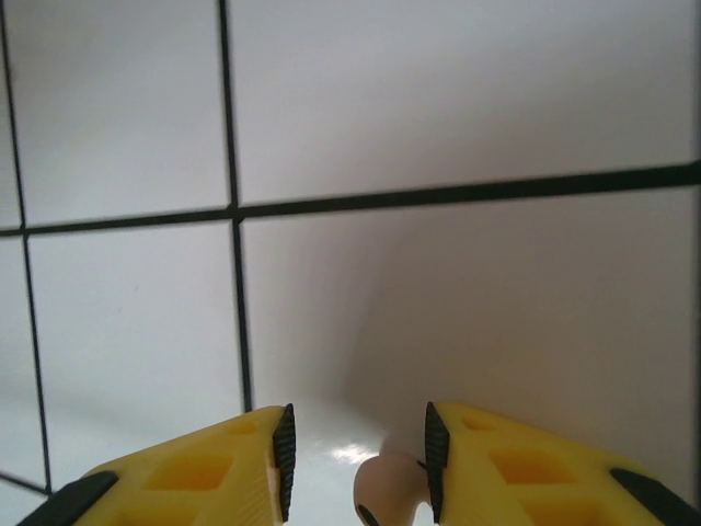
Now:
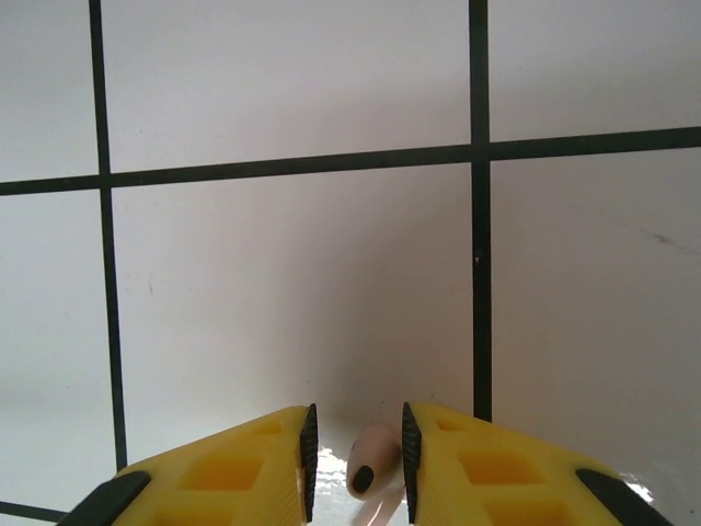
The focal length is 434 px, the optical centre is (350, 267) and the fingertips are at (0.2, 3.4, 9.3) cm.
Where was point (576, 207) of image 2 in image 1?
out of view
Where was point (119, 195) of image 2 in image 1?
[251, 227]
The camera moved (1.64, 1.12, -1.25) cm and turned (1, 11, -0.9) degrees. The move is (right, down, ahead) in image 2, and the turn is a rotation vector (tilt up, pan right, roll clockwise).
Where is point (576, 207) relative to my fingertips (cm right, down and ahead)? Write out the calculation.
Match in image 1: out of view, so can't triangulate
Depth by eye ~ 8.9 cm
Right of the camera = (x - centre x) * depth / focal length = (576 - 350) * 8.9 / 434 = 4.6 cm
Down from the camera = (y - centre y) * depth / focal length = (207 - 267) * 8.9 / 434 = -1.2 cm
Offset = (right, down, depth) - fingertips = (4.6, -1.2, 8.9) - (0.2, 3.4, 9.3) = (4.4, -4.6, -0.4) cm
Between the fingers? no
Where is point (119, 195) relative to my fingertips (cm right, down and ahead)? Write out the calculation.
Match in image 1: (251, 227)
Lens distortion: small
With the camera's turn undone = (251, 227) rotated by (-1, -11, 0.9) degrees = (159, 230)
Parallax in x = 159 - 119 = 40 px
Pixels from centre = 159 - 350 = -191 px
Depth = (focal length * move right - pixels from centre * move ahead) / parallax = (434 * 1.64 - (-191) * (-1.25)) / 40 = (711.76 - 238.75) / 40 = 473.01 / 40 = 11.8 cm
Right of the camera = (x - centre x) * depth / focal length = (119 - 350) * 11.8 / 434 = -6.3 cm
Down from the camera = (y - centre y) * depth / focal length = (195 - 267) * 11.8 / 434 = -2.0 cm
Offset = (right, down, depth) - fingertips = (-6.3, -2.0, 11.8) - (0.2, 3.4, 9.3) = (-6.5, -5.4, 2.5) cm
Between the fingers? no
